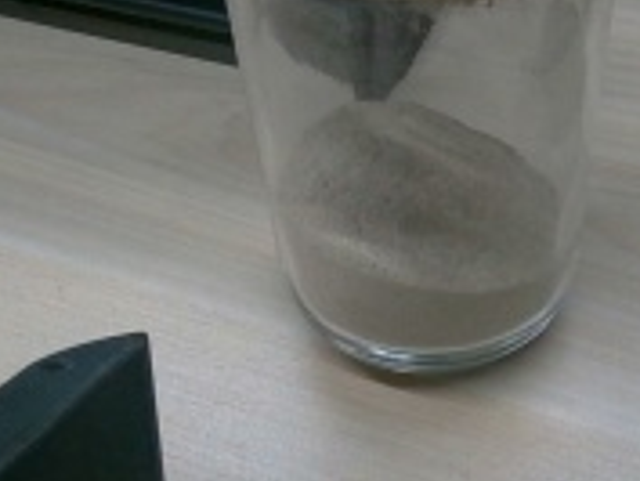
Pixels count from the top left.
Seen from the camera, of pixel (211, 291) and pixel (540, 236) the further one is pixel (211, 291).
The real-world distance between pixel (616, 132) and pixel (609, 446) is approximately 4.8 inches.
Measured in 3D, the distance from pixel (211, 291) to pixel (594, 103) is 4.2 inches.
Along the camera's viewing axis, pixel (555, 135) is 5.6 inches out.
